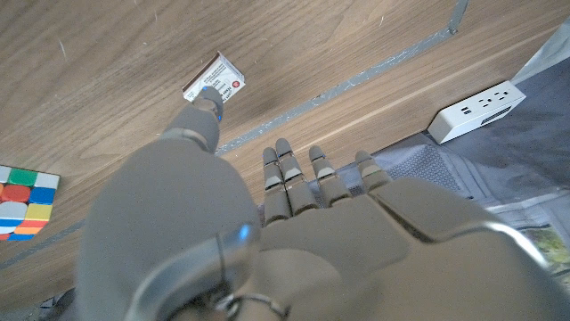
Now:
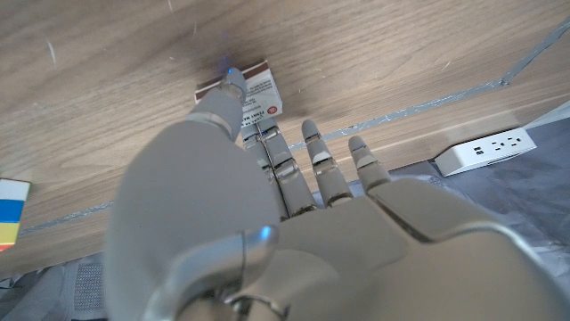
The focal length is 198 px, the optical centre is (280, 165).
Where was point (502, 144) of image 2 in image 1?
[489, 100]
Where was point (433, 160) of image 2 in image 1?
[426, 131]
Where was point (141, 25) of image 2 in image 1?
[117, 18]
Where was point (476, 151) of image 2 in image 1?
[463, 111]
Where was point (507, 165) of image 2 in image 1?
[503, 122]
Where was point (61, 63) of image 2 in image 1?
[69, 57]
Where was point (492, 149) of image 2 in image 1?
[479, 106]
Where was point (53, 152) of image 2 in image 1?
[73, 142]
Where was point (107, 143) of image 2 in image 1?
[112, 129]
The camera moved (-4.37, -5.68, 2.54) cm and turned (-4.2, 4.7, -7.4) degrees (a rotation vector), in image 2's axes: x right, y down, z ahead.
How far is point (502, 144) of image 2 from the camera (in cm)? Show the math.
Same point in image 1: (489, 100)
Lens distortion: small, but non-square pixels can throw off triangulation
Depth ≈ 39.4 cm
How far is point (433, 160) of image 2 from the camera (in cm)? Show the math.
Same point in image 1: (426, 131)
Lens distortion: small
Corrected for the turn = (426, 131) rotated by (4.2, -4.7, 7.4) degrees = (408, 136)
Shift in x = 408 − 433 = -25 px
Pixels from centre = 408 − 280 = 128 px
Depth = (focal length × move right − pixels from centre × move ahead) ÷ shift = (198 × (-4.37) − 128 × 2.54) ÷ (-25) = (-865.26 − 325.12) ÷ (-25) = -1190.38 ÷ (-25) = 47.6 cm
